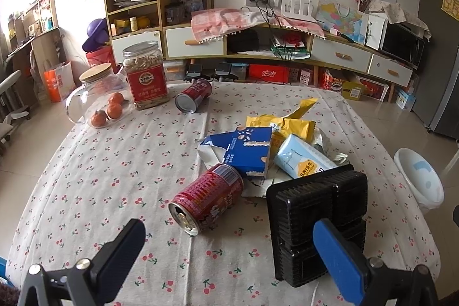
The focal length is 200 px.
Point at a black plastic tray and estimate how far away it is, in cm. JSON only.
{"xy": [315, 214], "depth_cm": 16.1}
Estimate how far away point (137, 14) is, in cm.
105.5
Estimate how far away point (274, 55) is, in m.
1.09
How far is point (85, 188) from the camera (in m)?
0.28
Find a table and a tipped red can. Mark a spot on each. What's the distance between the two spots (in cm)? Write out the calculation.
Table: pixel (84, 168), depth ≈ 30.8 cm
Tipped red can: pixel (208, 202), depth ≈ 21.3 cm
Gap across the image ≈ 25.2 cm
Depth gap = 30.8 - 21.3 = 9.5 cm
Straight-line distance = √(gap across the image² + depth gap²) = √(25.2² + 9.5²) = 26.9 cm
